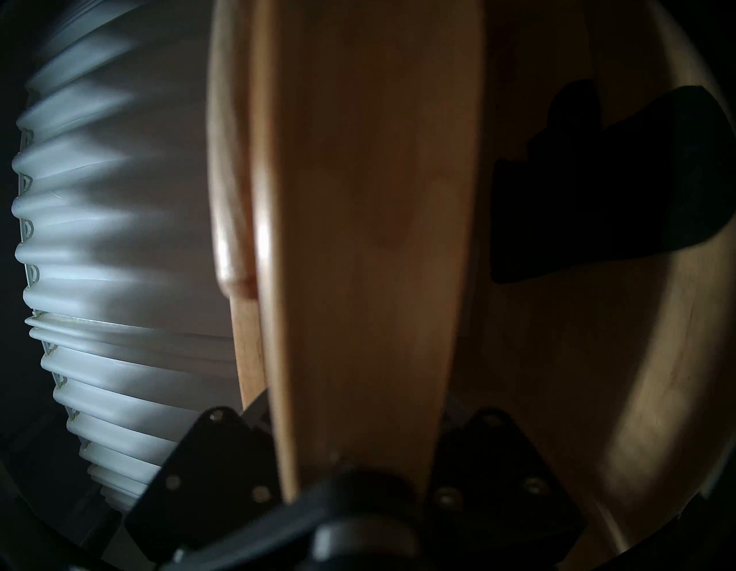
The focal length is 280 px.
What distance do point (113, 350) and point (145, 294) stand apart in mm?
333

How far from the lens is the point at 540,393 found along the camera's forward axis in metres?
0.224

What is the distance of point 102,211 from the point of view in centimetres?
91.1

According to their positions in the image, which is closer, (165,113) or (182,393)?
(165,113)

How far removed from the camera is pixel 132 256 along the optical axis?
945 millimetres

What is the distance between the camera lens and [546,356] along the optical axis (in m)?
0.222

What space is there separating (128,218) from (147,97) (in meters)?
0.439

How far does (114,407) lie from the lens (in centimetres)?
111.0

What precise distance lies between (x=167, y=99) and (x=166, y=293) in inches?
26.75

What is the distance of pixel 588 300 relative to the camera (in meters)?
0.179

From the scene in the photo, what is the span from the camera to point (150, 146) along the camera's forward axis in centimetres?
84.8

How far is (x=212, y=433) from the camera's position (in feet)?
0.228

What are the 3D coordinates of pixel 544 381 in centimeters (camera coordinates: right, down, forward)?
(15.3, 8.3, 21.9)

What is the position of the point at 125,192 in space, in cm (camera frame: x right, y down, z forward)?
(-87.7, -33.8, 89.2)

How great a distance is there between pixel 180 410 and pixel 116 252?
686 mm

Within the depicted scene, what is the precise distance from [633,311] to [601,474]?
0.350 feet

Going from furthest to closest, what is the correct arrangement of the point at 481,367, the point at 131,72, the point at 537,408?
the point at 131,72
the point at 481,367
the point at 537,408

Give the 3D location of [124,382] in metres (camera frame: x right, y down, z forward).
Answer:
(-1.044, 0.430, 1.052)

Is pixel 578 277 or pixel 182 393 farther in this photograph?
pixel 182 393

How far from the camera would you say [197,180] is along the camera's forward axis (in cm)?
87.3

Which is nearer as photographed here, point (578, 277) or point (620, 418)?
point (620, 418)

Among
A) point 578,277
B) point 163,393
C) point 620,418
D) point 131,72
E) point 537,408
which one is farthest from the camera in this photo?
point 163,393

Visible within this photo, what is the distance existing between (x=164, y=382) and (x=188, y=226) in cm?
63.8
